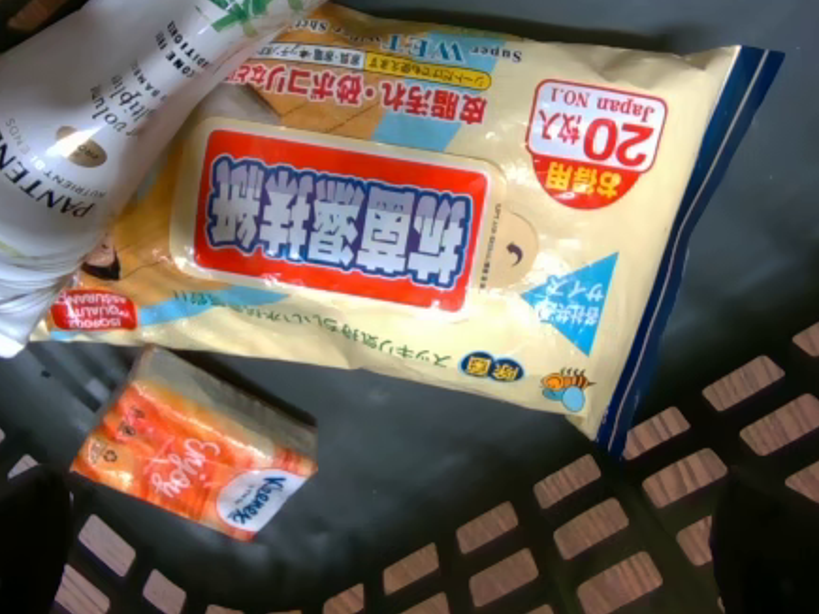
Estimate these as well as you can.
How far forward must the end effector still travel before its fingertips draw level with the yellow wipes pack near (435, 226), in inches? 3.7 in
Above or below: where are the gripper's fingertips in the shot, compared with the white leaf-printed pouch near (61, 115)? below
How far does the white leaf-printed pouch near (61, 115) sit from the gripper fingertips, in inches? 4.3 in
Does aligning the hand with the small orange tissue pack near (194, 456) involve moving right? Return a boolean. false
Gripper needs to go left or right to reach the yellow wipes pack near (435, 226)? right
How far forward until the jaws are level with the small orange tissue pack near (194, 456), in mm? 94 mm
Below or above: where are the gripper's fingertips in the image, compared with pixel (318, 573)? above
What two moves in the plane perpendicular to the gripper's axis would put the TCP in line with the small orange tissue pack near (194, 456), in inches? left 2.5 in; down 3.0 in
